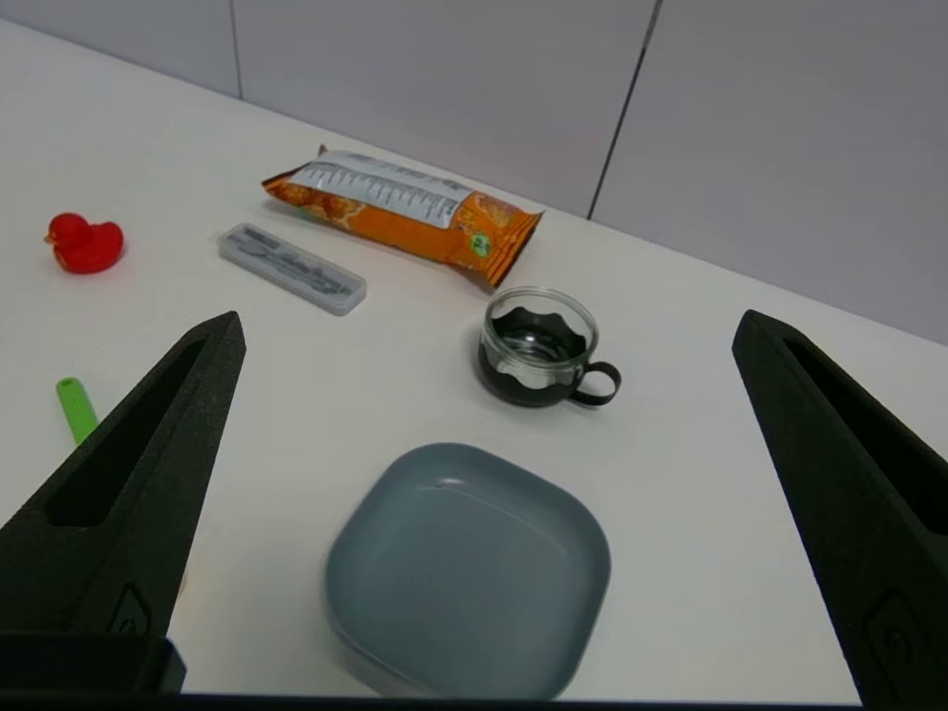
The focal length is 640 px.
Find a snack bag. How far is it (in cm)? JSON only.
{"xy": [403, 208], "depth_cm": 51.1}
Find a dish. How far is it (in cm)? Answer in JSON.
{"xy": [477, 642], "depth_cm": 31.7}
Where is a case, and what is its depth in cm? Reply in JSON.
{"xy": [290, 270], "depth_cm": 49.1}
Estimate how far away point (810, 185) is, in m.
0.496
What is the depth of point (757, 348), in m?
0.108
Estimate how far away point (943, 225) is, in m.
0.471
